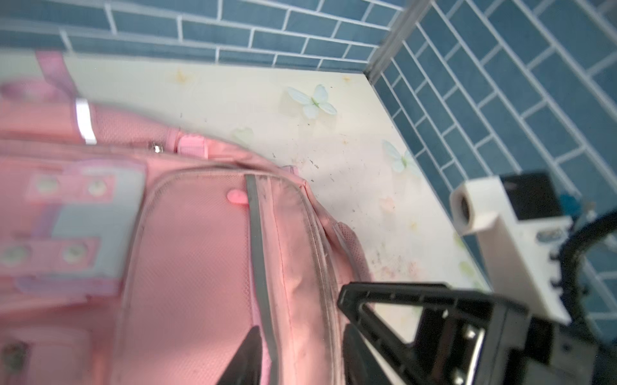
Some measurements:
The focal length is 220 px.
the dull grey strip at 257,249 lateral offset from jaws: 1.5 in left
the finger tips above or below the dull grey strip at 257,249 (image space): below
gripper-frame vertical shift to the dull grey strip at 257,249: 1.3 in down
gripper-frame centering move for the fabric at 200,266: 3.2 in left, 1.3 in down
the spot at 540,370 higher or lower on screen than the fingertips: lower
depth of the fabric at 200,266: 7.2 in
